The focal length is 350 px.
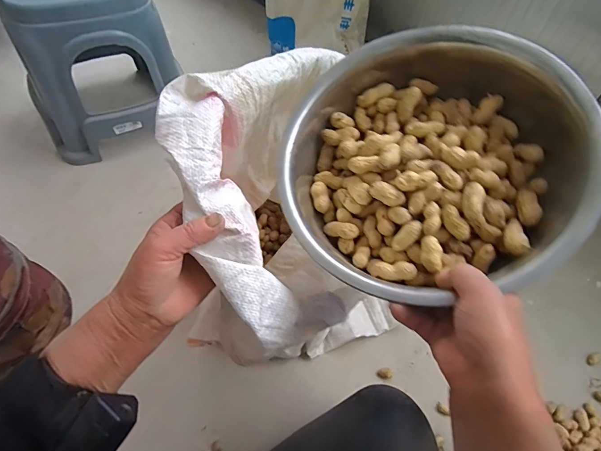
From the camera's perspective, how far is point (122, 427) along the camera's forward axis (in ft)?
0.80

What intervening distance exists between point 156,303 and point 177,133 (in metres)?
0.14

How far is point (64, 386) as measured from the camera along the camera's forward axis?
0.26 meters

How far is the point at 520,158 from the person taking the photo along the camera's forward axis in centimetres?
33.5

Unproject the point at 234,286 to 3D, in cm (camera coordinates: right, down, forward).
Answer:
(-5.2, 4.9, 28.2)

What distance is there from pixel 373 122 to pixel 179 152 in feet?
0.70

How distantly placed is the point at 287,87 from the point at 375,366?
48.0 centimetres

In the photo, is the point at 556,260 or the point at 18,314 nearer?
the point at 556,260

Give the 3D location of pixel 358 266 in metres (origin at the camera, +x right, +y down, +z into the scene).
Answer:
(0.055, 0.039, 0.328)

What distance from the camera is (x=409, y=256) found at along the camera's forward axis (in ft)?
1.03

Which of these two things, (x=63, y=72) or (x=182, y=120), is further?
(x=63, y=72)

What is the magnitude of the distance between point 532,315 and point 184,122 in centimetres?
74.3

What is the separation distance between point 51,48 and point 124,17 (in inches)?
5.78

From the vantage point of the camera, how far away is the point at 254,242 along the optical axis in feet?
0.97

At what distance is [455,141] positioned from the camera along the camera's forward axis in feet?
1.10

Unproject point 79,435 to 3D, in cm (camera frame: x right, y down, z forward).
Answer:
(-15.0, 14.3, 24.1)

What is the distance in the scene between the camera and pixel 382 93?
379mm

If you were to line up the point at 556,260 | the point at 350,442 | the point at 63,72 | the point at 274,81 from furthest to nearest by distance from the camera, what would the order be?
the point at 63,72 → the point at 350,442 → the point at 274,81 → the point at 556,260

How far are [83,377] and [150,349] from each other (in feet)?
0.16

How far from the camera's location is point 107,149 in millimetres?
832

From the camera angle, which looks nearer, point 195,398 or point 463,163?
point 463,163

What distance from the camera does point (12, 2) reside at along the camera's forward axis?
64.2cm

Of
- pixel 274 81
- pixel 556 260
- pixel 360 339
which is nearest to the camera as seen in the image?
pixel 556 260
